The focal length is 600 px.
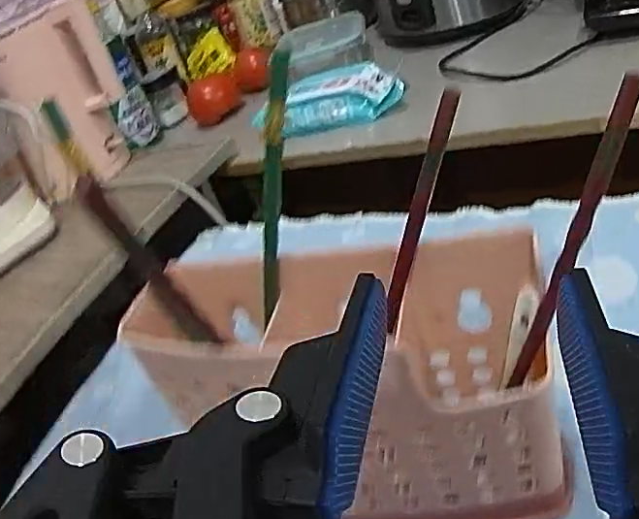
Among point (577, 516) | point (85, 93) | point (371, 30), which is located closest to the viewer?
point (577, 516)

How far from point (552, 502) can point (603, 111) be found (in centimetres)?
41.9

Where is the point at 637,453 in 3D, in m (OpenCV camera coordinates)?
(0.040, 0.028, 0.070)

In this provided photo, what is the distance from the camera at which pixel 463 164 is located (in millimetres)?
655

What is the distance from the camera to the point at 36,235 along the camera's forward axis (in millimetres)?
679

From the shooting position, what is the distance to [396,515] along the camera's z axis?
0.289 metres

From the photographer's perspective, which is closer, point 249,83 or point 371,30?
point 249,83

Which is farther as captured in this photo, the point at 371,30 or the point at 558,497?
the point at 371,30

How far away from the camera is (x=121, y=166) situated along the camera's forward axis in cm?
81.5

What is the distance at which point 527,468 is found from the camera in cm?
25.5

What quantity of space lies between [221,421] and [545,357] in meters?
0.187

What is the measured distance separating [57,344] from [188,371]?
35.7 centimetres

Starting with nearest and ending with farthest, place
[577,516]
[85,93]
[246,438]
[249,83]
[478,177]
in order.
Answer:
[246,438], [577,516], [478,177], [85,93], [249,83]

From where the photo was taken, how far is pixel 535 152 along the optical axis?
0.611 m

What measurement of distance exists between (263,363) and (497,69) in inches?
23.91

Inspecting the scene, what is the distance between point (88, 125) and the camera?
2.504 feet

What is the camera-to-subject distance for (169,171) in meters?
0.736

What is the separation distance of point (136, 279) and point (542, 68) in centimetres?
53.5

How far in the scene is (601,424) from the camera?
7.9cm

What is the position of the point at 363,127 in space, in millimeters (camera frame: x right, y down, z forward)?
(51, -157, 708)

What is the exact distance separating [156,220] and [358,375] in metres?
0.583

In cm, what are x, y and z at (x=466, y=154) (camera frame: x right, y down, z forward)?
(16.2, -11.5, 64.4)

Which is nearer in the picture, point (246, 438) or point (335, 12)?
point (246, 438)
